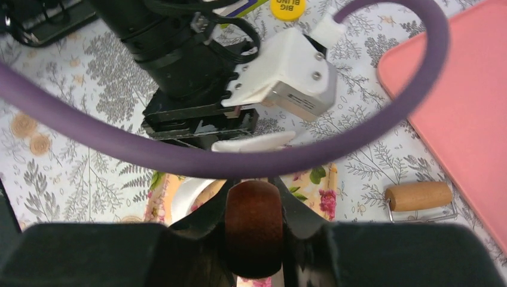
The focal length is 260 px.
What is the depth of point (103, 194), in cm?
32.0
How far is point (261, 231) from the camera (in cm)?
8.9
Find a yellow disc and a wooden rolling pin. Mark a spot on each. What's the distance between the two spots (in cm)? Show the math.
Yellow disc: at (284, 11), depth ≈ 36.3 cm
Wooden rolling pin: at (421, 195), depth ≈ 27.2 cm
Difference across the image ≈ 27.8 cm
Depth difference = 36.3 - 27.2 = 9.1 cm
Total distance = √(difference across the image² + depth difference²) = √(27.8² + 9.1²) = 29.3 cm
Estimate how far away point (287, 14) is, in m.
0.36
